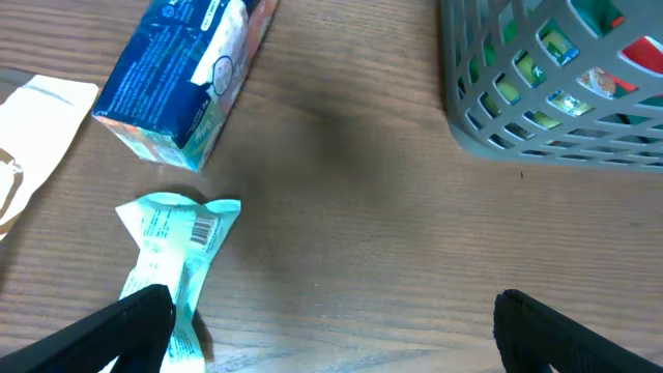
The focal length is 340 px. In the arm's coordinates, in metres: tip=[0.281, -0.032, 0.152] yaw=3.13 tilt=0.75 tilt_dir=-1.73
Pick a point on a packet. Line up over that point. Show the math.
Packet: at (45, 102)
Spot straight below the gripper: (300, 293)
Offset right in the image ~ -0.197 m
Offset up in the image ~ 0.135 m
Image right, in the arm's axes = (cos(yaw), sin(yaw)) = (cos(3.13), sin(3.13)) = (-1.000, 0.012)
Image up, in the arm's axes = (-sin(yaw), cos(yaw)) = (-0.012, -1.000)
Move = offset right * image right + offset up * image up = -0.197 * (-1.000, 0.012) + 0.135 * (-0.012, -1.000) = (0.195, -0.137) m
New position = tip + move = (0.281, -0.032) + (0.195, -0.137) = (0.476, -0.169) m
Length of the move = sqrt(0.195**2 + (-0.137)**2) = 0.238 m
Already lined up (within 0.02 m)? 0.238 >= 0.02, so no
